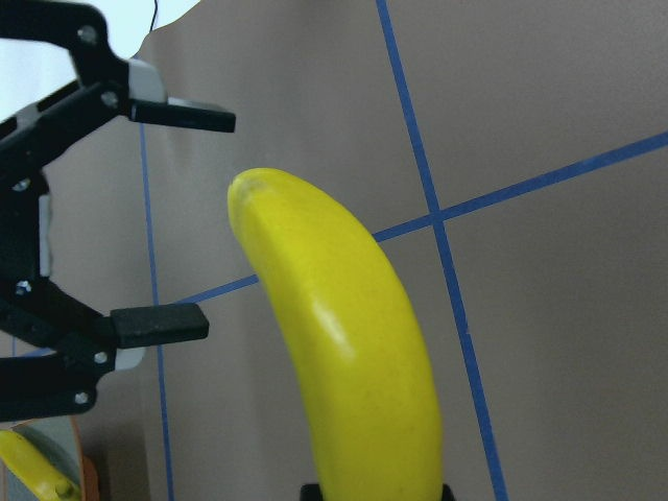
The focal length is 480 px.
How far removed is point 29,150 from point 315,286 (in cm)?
10.6

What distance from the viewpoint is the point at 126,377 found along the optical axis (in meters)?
0.655

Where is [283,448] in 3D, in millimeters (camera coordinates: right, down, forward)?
(-53, 206, 497)

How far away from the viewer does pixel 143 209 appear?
67.8 cm

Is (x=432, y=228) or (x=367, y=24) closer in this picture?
(x=432, y=228)

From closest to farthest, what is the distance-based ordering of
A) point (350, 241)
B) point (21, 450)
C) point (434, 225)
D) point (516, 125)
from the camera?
point (350, 241)
point (516, 125)
point (434, 225)
point (21, 450)

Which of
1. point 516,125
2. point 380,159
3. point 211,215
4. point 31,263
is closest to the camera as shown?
point 31,263

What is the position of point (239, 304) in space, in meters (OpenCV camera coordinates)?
(-0.109, 0.064, 0.555)

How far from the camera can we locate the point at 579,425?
1.153ft

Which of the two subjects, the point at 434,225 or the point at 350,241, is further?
the point at 434,225

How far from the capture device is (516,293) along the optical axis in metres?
0.386

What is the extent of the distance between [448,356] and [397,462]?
305 millimetres

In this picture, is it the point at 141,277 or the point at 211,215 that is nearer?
the point at 211,215

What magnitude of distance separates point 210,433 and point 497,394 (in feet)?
1.106

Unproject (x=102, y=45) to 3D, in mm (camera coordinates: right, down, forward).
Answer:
(-75, -66, 156)

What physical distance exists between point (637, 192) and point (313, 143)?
1.004ft

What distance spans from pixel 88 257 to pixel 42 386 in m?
0.603

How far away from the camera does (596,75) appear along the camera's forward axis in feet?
1.220

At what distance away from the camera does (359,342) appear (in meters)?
0.123

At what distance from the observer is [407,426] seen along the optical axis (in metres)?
0.121

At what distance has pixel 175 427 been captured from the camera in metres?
0.590

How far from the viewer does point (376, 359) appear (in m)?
0.123

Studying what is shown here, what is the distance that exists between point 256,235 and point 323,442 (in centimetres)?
7.0
